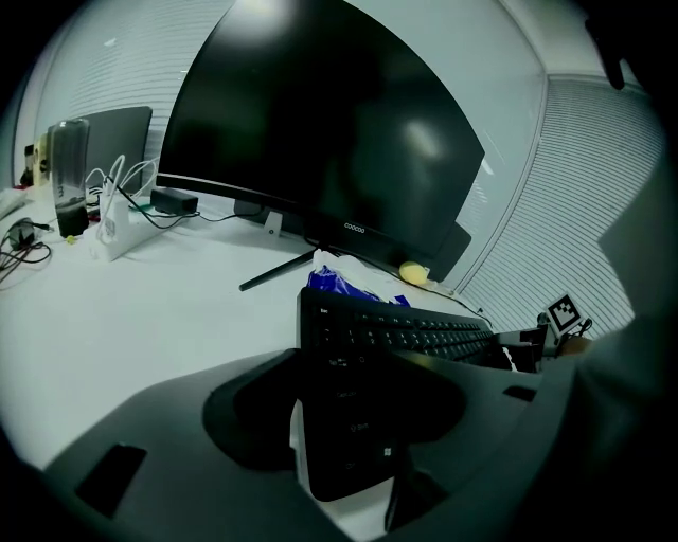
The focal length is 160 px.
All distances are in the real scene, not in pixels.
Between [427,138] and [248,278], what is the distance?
0.404 meters

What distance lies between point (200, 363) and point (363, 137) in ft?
1.123

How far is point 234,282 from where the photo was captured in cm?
20.6

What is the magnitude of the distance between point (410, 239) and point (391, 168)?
0.173 metres

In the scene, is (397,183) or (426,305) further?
(426,305)

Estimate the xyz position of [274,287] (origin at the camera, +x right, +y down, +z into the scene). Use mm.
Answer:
(-96, 24, 235)

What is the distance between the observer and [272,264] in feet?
0.920

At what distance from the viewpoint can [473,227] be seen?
1.870 feet

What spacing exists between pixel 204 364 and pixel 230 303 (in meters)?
0.082

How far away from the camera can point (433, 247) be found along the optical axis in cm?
40.9

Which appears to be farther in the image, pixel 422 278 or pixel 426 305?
pixel 422 278

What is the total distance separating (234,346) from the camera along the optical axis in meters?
0.136

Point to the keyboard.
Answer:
[413, 333]

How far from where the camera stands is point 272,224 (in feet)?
1.227

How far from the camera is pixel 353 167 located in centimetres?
22.1

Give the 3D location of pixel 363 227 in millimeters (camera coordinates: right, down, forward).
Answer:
(48, -83, 286)

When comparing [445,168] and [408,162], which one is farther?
[445,168]

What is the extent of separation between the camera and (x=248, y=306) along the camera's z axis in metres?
0.184
